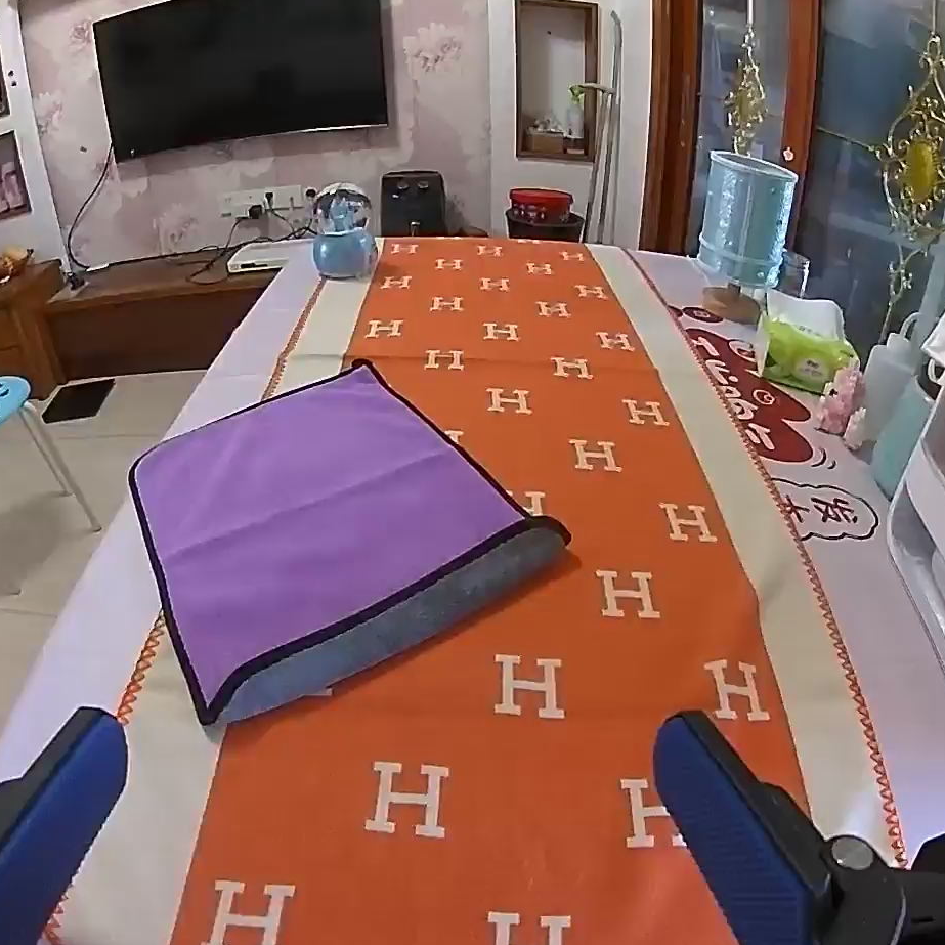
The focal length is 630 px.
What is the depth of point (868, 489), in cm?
52.4
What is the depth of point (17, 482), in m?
1.894
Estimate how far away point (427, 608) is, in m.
0.430
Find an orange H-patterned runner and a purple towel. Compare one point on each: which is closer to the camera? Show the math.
Orange H-patterned runner: pixel (440, 852), depth: about 31.9 cm
Purple towel: pixel (315, 528), depth: about 51.2 cm
Depths: 31.9 < 51.2
Closer to the camera: orange H-patterned runner
